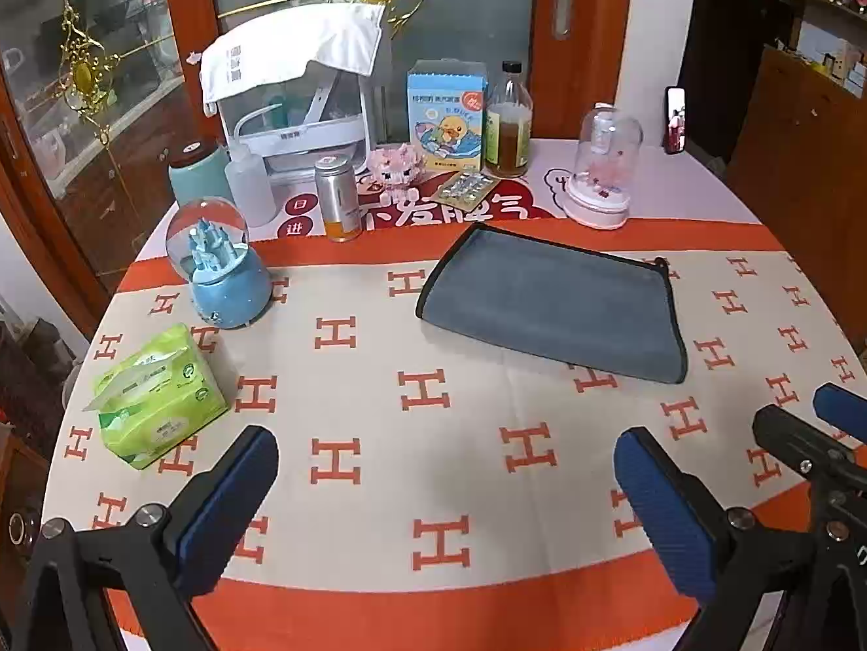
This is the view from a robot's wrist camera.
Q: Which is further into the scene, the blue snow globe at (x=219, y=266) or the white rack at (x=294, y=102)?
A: It would be the white rack.
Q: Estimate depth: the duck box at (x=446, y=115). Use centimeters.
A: About 59 centimeters.
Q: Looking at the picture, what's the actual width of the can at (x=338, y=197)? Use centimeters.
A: It's about 5 centimeters across.
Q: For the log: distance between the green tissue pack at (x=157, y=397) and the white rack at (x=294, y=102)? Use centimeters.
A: My estimate is 49 centimeters.
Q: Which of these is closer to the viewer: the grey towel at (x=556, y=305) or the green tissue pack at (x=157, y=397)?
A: The closer one is the green tissue pack.
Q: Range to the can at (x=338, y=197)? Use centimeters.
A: Around 49 centimeters.
